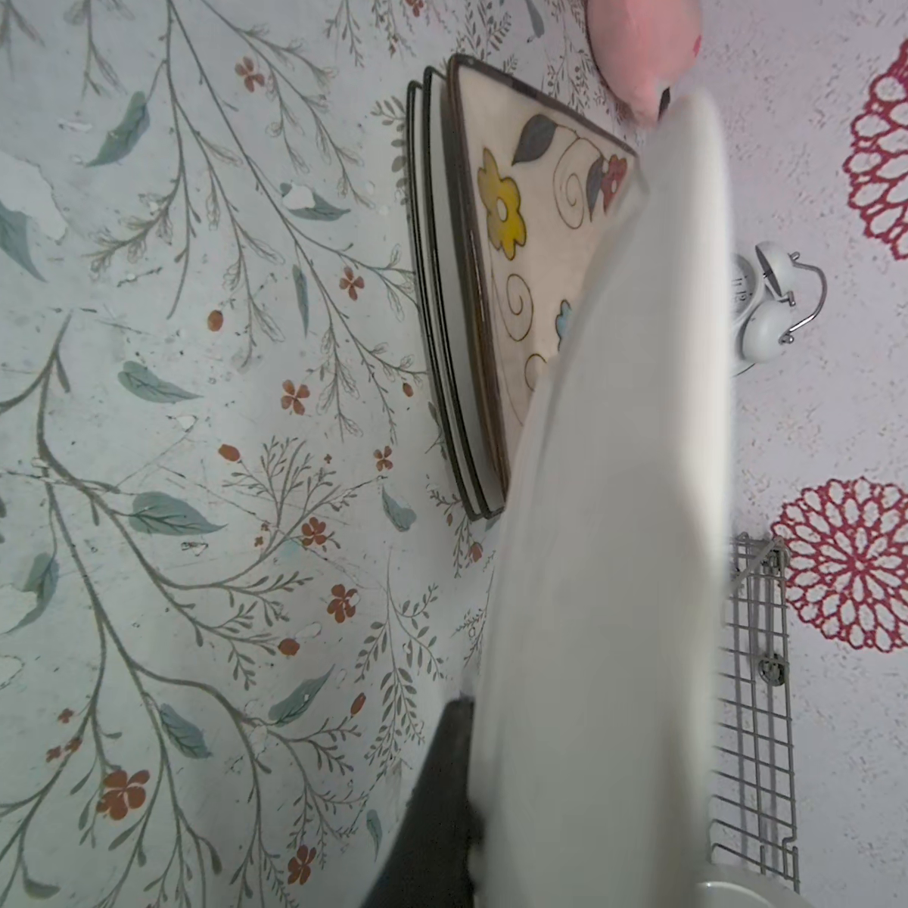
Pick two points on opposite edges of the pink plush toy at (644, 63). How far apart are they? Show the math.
Physical size ~ 7.9 cm
Edges: (596, 63), (692, 63)
Size in pixels = 692 - 596 = 96 px
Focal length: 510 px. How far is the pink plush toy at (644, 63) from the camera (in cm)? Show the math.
Depth = focal length * physical size / size in pixels = 510 * 7.9 / 96 = 42.0 cm
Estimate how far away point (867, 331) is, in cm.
49.3
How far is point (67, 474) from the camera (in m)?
0.163
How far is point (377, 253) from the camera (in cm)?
26.4
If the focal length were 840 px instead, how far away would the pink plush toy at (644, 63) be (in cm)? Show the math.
Depth = focal length * physical size / size in pixels = 840 * 7.9 / 96 = 69.1 cm
